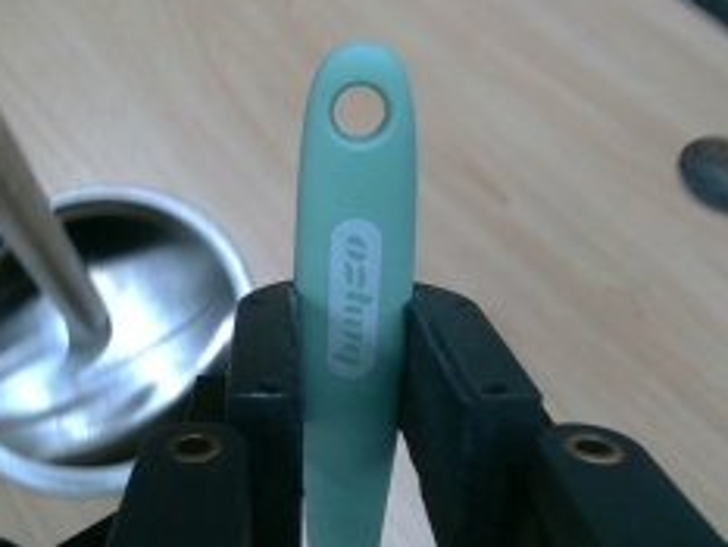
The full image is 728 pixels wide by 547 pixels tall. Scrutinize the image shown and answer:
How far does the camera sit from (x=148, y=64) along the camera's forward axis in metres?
0.371

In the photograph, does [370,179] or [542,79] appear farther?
[542,79]

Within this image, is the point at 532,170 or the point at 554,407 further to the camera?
the point at 532,170

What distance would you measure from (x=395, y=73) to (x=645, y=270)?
29.3 cm

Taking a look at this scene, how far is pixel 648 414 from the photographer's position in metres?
0.318

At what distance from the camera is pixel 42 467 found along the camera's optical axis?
10.57 inches

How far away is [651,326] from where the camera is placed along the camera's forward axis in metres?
0.337

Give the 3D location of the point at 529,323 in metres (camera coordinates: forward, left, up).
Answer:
(0.330, -0.077, -0.024)

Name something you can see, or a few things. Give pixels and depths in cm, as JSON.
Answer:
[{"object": "spatula handle", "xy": [351, 264], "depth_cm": 9.5}]

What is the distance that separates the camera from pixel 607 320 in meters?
0.336

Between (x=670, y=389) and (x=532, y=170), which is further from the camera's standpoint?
(x=532, y=170)

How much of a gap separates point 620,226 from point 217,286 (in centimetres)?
20.5

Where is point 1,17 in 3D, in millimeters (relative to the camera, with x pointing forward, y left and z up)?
(375, 209, 148)

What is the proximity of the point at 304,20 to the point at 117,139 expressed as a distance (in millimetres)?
131

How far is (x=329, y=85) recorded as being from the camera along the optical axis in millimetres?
90

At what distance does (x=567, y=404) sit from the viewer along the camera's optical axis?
31.5 cm

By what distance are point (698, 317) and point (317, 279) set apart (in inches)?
11.72

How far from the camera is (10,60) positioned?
1.189 feet
